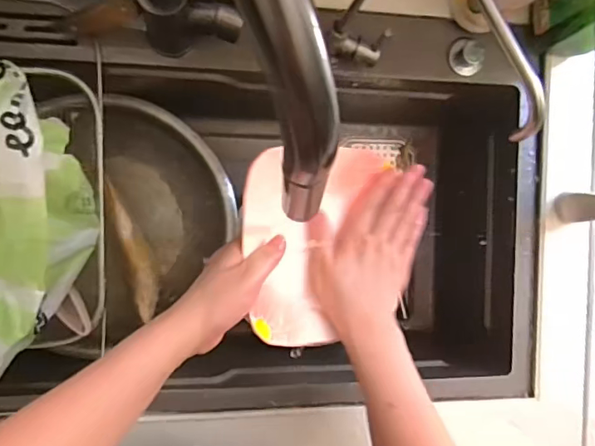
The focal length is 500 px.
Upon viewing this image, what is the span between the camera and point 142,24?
20.14 inches

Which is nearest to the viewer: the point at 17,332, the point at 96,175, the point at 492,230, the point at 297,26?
the point at 297,26

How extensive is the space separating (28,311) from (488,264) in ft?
1.767

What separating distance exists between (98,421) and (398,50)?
51.3 centimetres

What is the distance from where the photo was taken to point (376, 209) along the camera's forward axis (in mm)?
517

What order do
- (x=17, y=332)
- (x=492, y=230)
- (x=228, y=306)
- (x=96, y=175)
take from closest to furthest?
(x=228, y=306)
(x=17, y=332)
(x=96, y=175)
(x=492, y=230)

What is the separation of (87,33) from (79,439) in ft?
1.291

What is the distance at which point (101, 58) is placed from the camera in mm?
542

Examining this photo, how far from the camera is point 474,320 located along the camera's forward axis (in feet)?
2.264

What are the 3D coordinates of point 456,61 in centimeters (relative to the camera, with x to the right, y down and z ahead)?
(18.7, -18.9, 59.9)

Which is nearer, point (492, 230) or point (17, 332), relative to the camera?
point (17, 332)

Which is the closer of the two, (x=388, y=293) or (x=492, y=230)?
(x=388, y=293)

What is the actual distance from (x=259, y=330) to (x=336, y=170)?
18.1cm

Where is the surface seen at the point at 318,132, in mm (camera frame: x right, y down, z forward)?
(10, -41, 230)

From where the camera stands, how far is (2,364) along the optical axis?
1.509 feet

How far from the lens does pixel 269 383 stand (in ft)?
1.930

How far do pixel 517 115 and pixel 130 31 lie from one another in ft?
1.489

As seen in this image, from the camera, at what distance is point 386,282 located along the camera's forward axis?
0.486m

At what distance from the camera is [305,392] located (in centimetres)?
58.2

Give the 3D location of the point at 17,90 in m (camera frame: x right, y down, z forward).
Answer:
(-0.224, -0.106, 0.406)

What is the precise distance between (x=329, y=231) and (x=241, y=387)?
22.2cm

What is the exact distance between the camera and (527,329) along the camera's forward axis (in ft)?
2.021

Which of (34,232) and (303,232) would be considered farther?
(303,232)
